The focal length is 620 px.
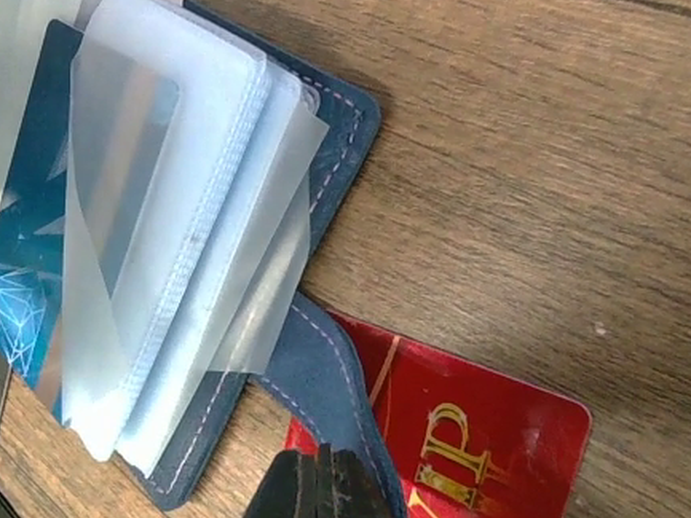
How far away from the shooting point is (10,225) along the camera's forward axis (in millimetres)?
154

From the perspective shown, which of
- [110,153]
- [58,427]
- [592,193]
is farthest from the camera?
[58,427]

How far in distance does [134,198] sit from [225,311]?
30 mm

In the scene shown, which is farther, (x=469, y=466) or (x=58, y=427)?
(x=58, y=427)

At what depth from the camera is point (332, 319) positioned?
0.405ft

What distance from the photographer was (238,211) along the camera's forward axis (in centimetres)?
11.6

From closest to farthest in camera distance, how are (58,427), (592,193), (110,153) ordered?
(592,193) → (110,153) → (58,427)

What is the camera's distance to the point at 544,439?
0.10 metres

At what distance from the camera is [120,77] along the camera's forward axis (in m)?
0.13

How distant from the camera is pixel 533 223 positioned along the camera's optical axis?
0.10 meters

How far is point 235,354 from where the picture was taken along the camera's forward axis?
0.12 meters

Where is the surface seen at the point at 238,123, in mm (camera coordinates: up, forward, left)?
(24, 111, 19)

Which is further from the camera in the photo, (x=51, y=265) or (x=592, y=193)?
(x=51, y=265)

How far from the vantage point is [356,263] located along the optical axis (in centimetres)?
12.1

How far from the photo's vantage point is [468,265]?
0.11 metres

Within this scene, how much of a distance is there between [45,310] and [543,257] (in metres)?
0.11

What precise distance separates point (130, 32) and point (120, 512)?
118mm

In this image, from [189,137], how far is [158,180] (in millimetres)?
12

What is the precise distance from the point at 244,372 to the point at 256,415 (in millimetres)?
13

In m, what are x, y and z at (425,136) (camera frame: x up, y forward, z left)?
(0.022, 0.114, -0.014)

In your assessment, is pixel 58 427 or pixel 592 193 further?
pixel 58 427

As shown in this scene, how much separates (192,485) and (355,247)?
6.8 cm

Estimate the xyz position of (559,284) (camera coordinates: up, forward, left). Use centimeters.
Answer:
(-0.4, 10.3, -3.4)
